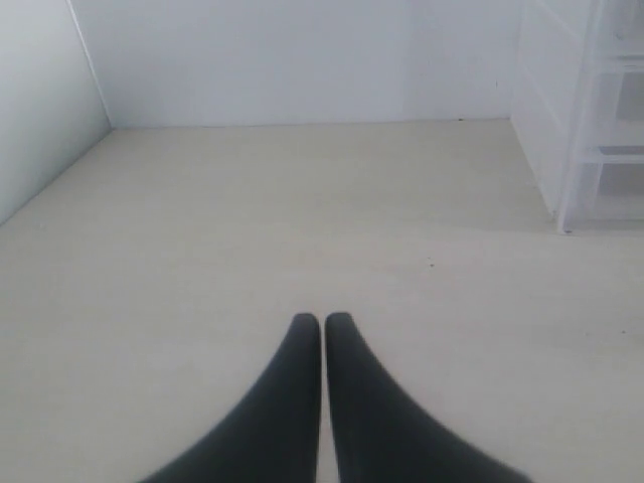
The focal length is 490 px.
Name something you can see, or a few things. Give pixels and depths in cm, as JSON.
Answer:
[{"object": "white wall", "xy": [263, 60], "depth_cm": 66.1}]

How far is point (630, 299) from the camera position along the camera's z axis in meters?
0.38

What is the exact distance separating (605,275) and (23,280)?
50.4cm

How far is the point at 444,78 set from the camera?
64.1 centimetres

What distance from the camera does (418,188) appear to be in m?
0.54

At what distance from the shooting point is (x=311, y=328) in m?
0.11

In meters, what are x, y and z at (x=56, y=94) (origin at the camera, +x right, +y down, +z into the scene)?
(-0.338, -0.161, 0.643)

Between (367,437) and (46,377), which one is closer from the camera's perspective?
(367,437)

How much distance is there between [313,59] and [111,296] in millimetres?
393

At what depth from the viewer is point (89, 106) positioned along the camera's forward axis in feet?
2.31

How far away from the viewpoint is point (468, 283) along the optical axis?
1.328 feet

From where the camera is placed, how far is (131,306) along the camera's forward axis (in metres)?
0.42

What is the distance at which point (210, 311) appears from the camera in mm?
402

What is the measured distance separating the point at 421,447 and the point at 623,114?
42.0 cm

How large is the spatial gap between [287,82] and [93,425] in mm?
485

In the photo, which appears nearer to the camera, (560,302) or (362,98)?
(560,302)

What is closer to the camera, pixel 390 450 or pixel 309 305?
pixel 390 450

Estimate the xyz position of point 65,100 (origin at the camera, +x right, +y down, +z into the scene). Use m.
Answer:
(-0.334, -0.157, 0.658)
